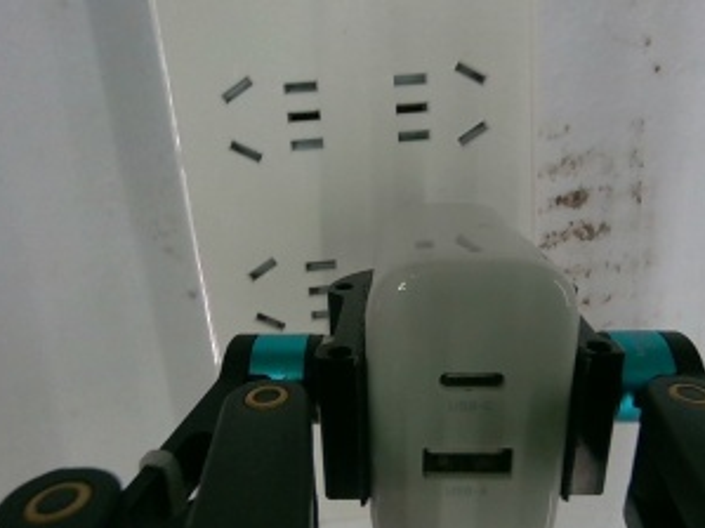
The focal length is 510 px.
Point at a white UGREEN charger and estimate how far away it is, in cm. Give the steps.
Position in the image: (472, 312)
Edges: (369, 384), (569, 384)
Size in pixels = 569 - 369 = 200 px
Real size ≈ 3.0 cm
Depth = focal length · real size / size in pixels = 510 · 3.0 / 200 = 7.7 cm
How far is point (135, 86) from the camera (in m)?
0.140
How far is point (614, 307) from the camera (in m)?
0.169
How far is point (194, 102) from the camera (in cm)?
11.6
